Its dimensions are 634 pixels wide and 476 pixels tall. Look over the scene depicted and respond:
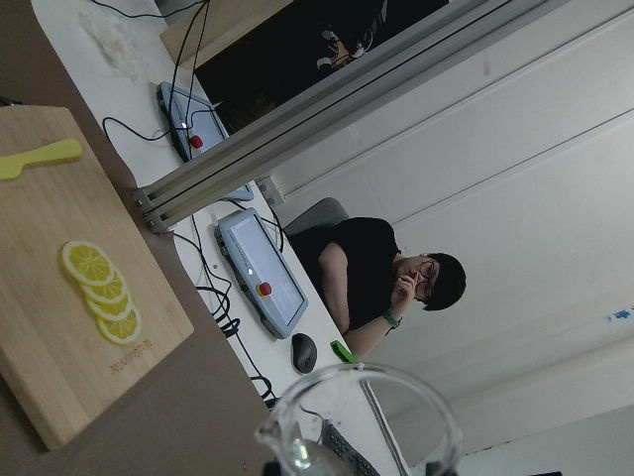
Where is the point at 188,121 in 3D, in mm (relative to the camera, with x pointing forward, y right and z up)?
(1060, -300, 266)

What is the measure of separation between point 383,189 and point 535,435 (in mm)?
1357

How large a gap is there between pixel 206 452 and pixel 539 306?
235.7 cm

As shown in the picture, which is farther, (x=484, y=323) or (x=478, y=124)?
(x=484, y=323)

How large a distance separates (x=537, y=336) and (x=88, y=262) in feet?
8.39

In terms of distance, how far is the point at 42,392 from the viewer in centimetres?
38.9

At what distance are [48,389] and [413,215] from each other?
224.5 centimetres

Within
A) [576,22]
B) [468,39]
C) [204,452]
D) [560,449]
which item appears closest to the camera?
[468,39]

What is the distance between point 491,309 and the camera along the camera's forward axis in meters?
2.55

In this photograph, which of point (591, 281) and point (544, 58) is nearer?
point (544, 58)

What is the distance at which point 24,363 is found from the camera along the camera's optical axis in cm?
38.7

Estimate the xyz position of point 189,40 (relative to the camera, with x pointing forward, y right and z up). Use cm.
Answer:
(118.7, -33.3, 50.9)

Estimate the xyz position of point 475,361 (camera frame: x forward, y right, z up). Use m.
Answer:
(2.632, 0.901, -0.718)

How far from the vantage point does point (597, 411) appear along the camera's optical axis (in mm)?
1979

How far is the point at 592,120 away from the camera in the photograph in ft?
7.28

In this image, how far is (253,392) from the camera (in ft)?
2.26

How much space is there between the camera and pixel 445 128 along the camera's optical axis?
235.1cm

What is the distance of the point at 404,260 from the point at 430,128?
0.99 meters

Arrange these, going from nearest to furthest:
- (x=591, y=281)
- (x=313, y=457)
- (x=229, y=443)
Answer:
(x=313, y=457) → (x=229, y=443) → (x=591, y=281)

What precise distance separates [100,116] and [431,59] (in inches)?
24.11

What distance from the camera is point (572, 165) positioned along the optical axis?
2.29m

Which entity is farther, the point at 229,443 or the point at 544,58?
the point at 544,58

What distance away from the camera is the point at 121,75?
95.4 cm
